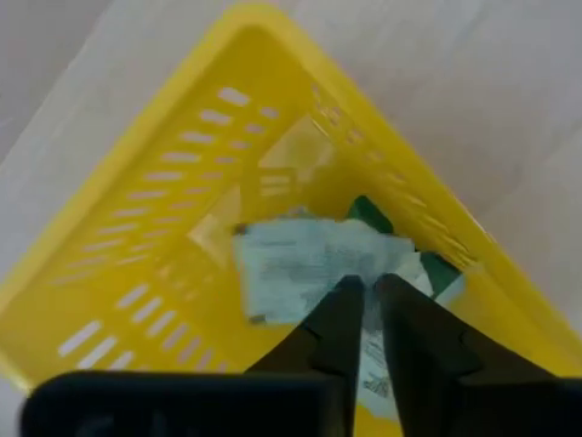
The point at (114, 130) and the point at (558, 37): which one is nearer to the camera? point at (558, 37)
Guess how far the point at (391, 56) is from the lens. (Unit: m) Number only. 0.125
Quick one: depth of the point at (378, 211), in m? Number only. 0.132
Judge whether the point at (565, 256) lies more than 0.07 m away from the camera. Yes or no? yes
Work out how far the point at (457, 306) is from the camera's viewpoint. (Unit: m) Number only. 0.137
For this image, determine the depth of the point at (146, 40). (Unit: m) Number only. 0.137
